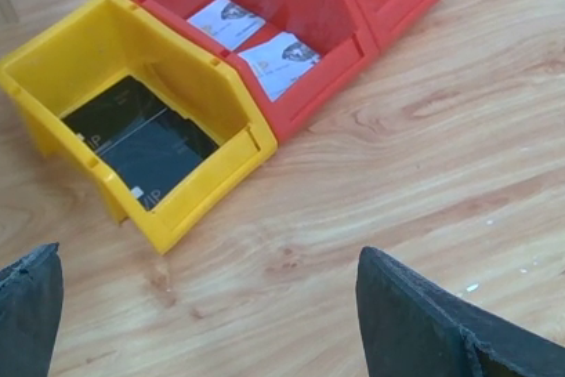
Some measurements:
[request] If this photo were mirrored left to right, would the yellow bin near (107, 43) end up on the left half?
[reply] no
[request] Which way should the gripper drift, left or right, to steer clear of the yellow bin near (107, 43)?
[reply] right
